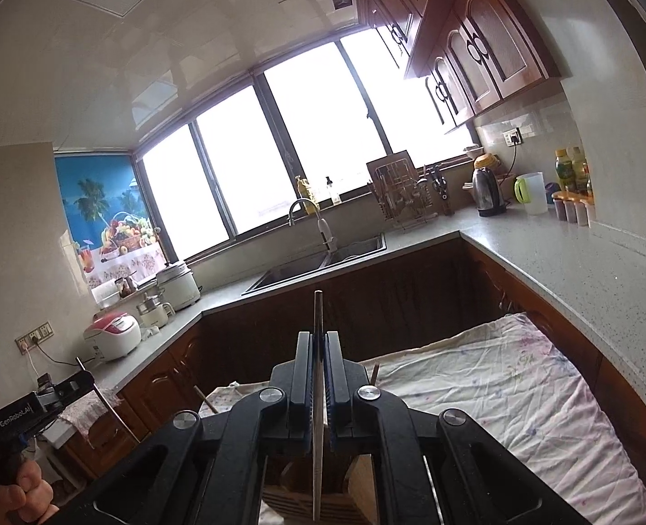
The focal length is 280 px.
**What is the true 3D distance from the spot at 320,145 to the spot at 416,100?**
0.77 m

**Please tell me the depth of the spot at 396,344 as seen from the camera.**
1.34 m

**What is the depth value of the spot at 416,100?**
1.65 m

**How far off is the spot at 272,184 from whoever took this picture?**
2.01 m

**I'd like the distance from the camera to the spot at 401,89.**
1.65 m

